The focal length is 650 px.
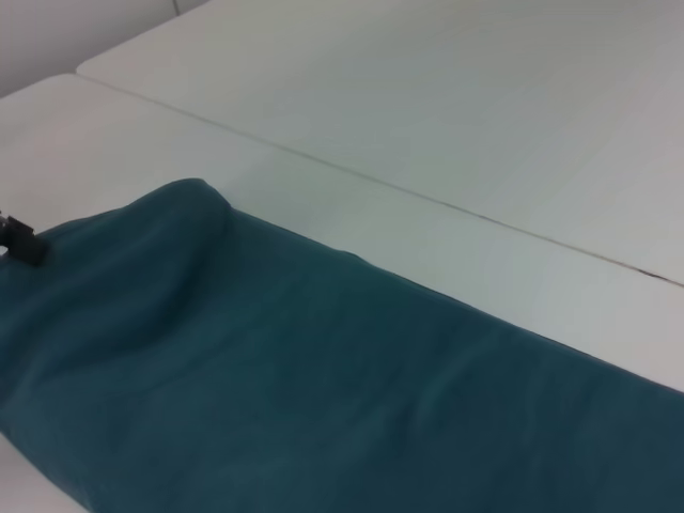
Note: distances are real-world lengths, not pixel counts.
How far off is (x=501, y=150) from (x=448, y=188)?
0.210 feet

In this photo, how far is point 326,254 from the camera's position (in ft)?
1.43

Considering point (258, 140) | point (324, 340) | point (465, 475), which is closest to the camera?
point (465, 475)

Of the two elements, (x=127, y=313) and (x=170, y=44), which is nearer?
(x=127, y=313)

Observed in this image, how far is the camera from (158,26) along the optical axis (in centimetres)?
87.4

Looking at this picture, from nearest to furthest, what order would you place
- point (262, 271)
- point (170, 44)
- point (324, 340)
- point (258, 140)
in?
1. point (324, 340)
2. point (262, 271)
3. point (258, 140)
4. point (170, 44)

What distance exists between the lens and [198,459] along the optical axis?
32.1 centimetres

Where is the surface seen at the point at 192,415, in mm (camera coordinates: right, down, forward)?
(-83, 84, 349)

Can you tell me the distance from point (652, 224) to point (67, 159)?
0.50 meters

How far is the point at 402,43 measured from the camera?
0.70 m

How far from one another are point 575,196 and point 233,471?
29.3 cm

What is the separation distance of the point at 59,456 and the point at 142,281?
12.1cm

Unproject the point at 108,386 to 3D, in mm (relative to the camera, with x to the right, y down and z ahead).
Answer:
(-137, 73, 374)

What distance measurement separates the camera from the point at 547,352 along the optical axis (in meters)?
0.34

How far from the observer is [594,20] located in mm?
670

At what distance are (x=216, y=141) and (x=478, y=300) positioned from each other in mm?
318

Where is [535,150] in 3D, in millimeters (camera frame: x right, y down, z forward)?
(145, -83, 501)

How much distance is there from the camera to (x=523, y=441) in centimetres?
30.6

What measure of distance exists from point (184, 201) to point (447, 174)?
0.643 ft

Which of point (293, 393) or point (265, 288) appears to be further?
point (265, 288)

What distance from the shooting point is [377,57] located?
68.6 centimetres

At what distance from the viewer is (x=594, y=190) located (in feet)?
1.48
